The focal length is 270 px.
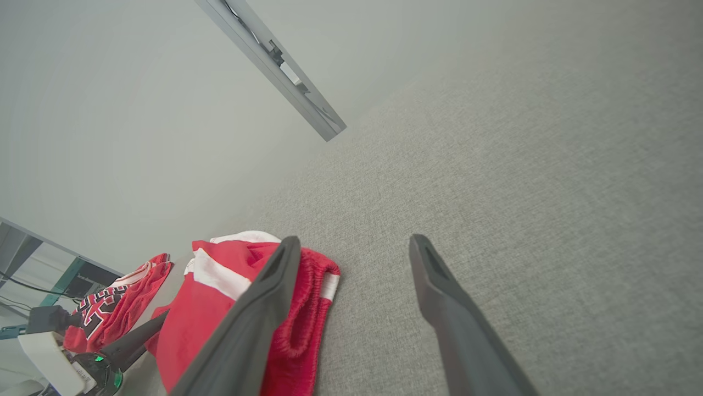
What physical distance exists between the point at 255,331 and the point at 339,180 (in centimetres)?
23.3

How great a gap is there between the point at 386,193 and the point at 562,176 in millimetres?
118

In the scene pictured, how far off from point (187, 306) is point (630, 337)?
0.893ft

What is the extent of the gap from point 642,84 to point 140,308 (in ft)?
2.206

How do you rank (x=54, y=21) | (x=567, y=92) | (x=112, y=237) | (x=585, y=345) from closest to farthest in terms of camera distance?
(x=585, y=345) < (x=567, y=92) < (x=54, y=21) < (x=112, y=237)

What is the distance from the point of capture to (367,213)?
0.226 metres

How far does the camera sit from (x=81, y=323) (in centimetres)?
44.5

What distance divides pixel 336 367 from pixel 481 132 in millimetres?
190

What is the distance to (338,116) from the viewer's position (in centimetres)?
70.2

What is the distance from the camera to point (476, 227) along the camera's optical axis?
0.514 feet

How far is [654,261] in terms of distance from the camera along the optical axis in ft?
0.325

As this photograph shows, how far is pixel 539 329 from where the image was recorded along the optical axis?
0.110 meters

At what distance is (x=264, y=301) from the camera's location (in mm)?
75

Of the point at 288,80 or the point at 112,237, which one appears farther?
the point at 112,237

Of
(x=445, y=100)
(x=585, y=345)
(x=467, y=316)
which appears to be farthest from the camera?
(x=445, y=100)

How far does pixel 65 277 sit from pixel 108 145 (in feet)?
2.608

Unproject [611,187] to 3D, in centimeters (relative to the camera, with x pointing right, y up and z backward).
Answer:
(12.4, 0.4, -12.5)

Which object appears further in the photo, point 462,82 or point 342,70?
point 342,70

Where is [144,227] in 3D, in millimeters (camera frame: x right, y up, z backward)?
(-667, -100, -864)

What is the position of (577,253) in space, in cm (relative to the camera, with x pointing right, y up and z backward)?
(10.1, -2.5, -11.7)

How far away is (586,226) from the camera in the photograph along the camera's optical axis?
0.122 metres

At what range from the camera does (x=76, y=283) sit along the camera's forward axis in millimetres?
1092
